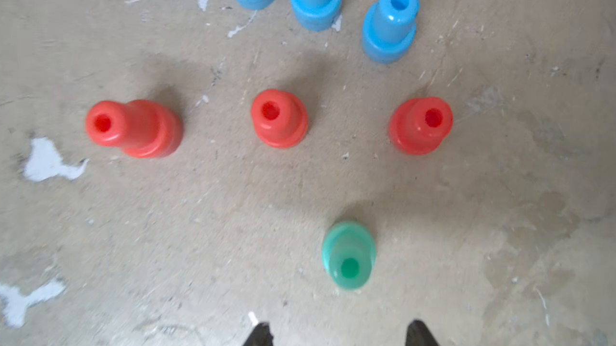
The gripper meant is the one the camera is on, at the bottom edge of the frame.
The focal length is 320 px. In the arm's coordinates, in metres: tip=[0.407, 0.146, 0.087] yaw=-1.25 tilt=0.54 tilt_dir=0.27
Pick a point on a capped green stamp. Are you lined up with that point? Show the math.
Capped green stamp: at (347, 256)
Spot straight below the gripper: (335, 273)
Error right in the image ≈ 0.004 m
Error up in the image ≈ 0.015 m
Image right, in the arm's axes = (cos(yaw), sin(yaw)) = (cos(-1.25), sin(-1.25)) = (0.315, -0.949)
Image up, in the arm's axes = (-sin(yaw), cos(yaw)) = (0.949, 0.315)
Move = error right × image right + error up × image up = 0.004 × (0.315, -0.949) + 0.015 × (0.949, 0.315) = (0.015, 0.001) m
Target = tip + move = (0.407, 0.146) + (0.015, 0.001) = (0.422, 0.147) m
Length of the move = √(0.015² + 0.001²) = 0.015 m
Lined up (within 0.02 m)? 0.015 < 0.02, so yes
